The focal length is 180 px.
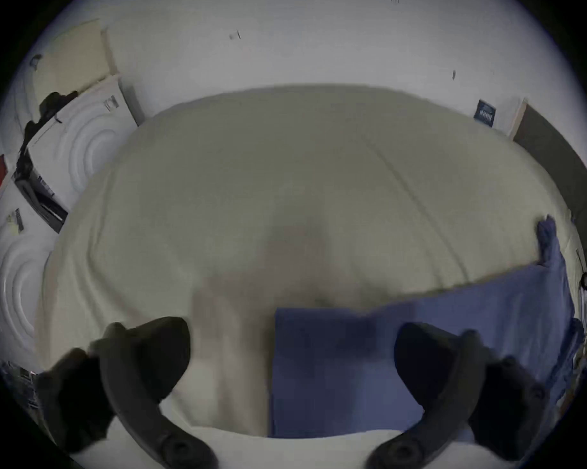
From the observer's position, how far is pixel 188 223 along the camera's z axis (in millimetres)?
168

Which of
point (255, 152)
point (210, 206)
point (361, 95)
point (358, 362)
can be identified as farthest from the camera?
point (361, 95)

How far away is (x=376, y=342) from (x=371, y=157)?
202 millimetres

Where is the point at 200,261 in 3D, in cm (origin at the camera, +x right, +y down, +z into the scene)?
(-8.1, 2.3, 14.3)

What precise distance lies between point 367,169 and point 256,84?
75.7 centimetres

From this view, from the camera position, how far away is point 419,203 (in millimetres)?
155

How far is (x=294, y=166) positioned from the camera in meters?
0.197

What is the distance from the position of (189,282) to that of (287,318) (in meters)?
0.087

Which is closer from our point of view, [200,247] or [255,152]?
[200,247]

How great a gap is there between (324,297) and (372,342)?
45mm

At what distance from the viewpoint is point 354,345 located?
3.72 inches

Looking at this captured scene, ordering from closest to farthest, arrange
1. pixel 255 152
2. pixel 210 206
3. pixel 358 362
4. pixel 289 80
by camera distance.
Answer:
pixel 358 362, pixel 210 206, pixel 255 152, pixel 289 80

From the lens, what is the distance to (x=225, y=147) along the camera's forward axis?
0.800 feet

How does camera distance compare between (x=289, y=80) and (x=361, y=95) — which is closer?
(x=361, y=95)

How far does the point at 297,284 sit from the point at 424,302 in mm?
96

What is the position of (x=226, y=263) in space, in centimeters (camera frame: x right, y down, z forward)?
(-5.4, 2.4, 13.9)

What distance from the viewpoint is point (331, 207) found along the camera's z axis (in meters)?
0.161

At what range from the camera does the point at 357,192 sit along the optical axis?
168 millimetres

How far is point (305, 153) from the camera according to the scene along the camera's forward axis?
8.29 inches

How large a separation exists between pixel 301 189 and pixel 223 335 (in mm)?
145

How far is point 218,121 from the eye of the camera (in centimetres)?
32.1

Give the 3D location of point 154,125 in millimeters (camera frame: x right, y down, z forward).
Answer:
(-512, -407, 460)
